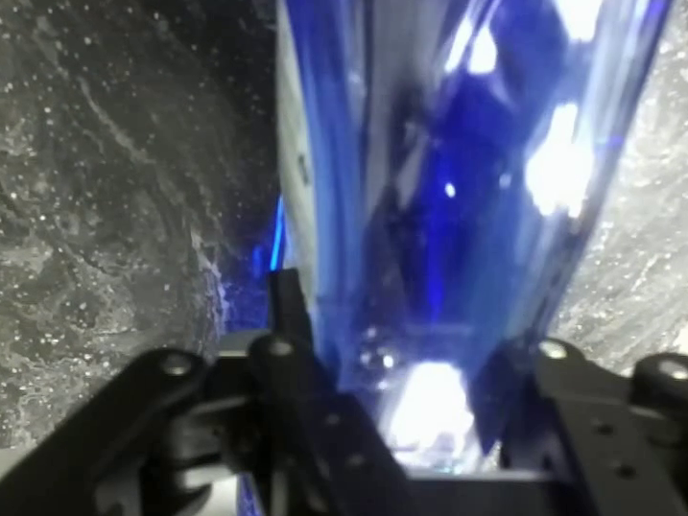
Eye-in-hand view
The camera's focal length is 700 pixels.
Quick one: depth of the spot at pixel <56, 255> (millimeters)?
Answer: roughly 219 millimetres
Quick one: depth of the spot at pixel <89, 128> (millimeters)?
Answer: roughly 197 millimetres
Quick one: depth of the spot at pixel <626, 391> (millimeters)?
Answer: roughly 127 millimetres
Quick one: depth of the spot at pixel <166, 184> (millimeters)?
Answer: roughly 213 millimetres
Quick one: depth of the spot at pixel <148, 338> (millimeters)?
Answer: roughly 246 millimetres
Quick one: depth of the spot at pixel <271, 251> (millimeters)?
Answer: roughly 234 millimetres
